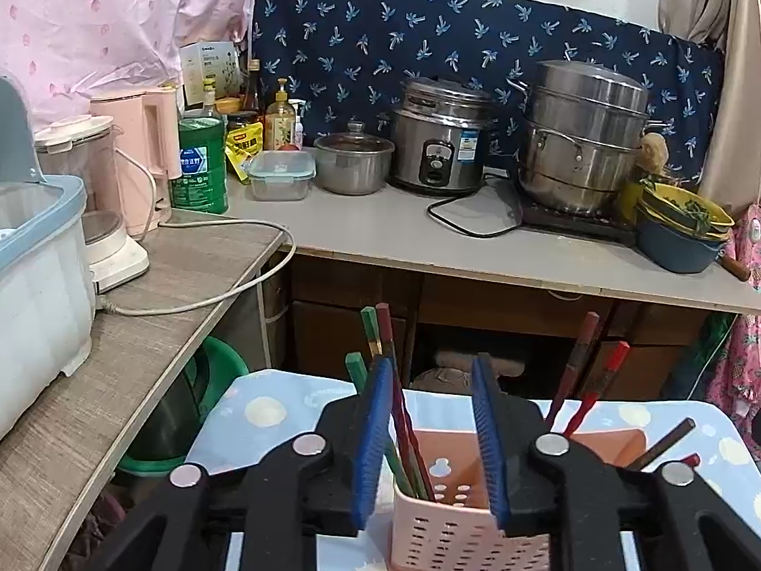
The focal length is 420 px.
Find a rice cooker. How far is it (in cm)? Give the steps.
Position in the image: (442, 124)
Opposite edges: (434, 194), (447, 81)
Size in the image = √((447 - 434)² + (194 - 81)²) = 114 px
Real size ≈ 26.6 cm
Distance from the camera = focal length × real size / size in the image = 420 × 26.6 / 114 = 98.0 cm
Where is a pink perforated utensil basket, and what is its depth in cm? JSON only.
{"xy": [449, 540], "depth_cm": 23.5}
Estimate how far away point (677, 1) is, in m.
0.965
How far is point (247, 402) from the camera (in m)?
0.429
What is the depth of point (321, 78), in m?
1.148
